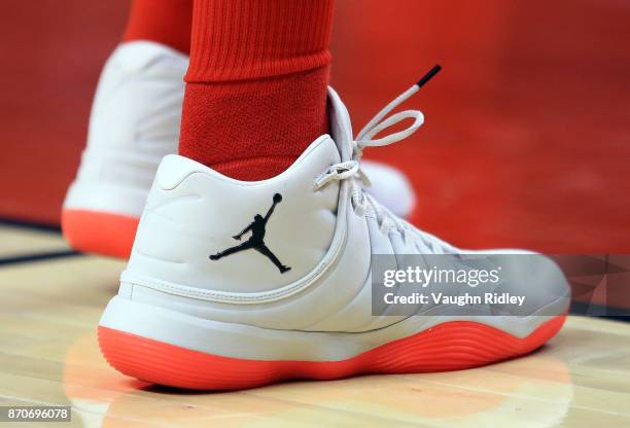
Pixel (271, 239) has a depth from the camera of 86 cm.
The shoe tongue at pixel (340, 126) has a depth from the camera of 91 cm.
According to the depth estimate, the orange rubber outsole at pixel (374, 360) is 92 cm from the camera.
